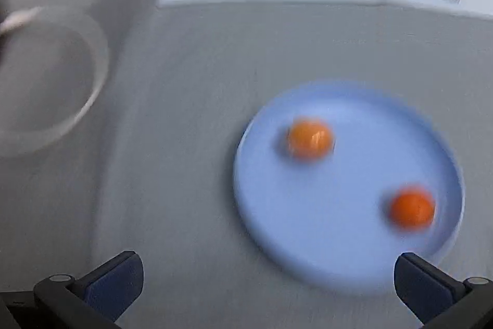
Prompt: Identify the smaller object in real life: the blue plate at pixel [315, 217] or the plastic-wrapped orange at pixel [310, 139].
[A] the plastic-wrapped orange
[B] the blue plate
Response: A

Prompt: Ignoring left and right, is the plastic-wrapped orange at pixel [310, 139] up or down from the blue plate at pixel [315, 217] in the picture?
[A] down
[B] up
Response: B

